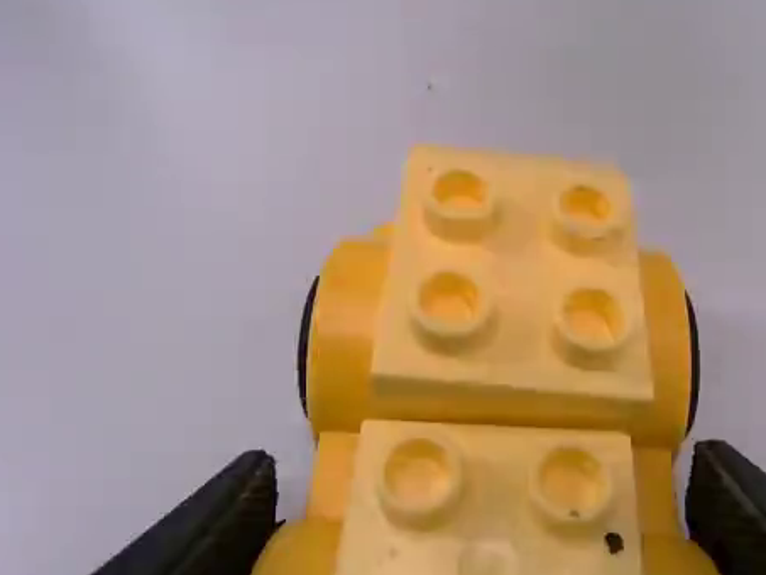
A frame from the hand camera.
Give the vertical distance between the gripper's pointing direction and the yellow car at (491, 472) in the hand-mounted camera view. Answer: Up: 1.7 centimeters.
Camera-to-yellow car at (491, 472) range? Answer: Approximately 7.5 centimeters.
